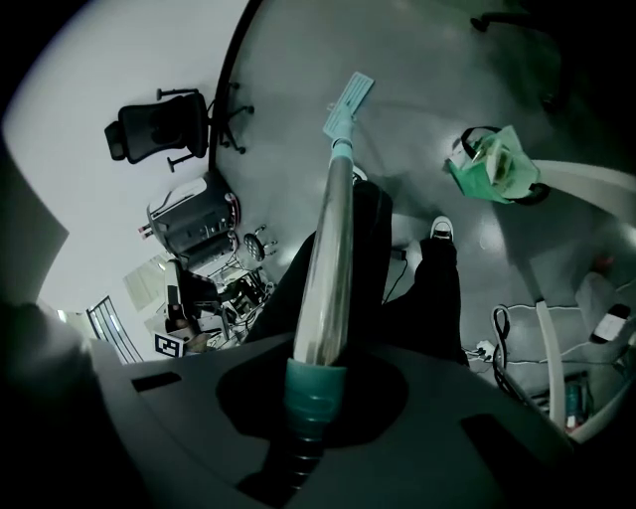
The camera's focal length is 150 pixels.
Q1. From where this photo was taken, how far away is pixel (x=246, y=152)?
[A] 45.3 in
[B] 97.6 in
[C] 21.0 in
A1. A

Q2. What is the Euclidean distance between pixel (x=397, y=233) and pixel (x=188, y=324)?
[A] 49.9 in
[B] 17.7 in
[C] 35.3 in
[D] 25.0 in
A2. C

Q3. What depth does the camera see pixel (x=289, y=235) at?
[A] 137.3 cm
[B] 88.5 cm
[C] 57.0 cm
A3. A

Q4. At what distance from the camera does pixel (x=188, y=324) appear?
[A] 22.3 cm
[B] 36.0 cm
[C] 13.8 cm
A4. A

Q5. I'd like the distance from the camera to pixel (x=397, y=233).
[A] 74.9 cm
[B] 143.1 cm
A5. A

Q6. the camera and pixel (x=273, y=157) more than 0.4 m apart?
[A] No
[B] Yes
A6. B

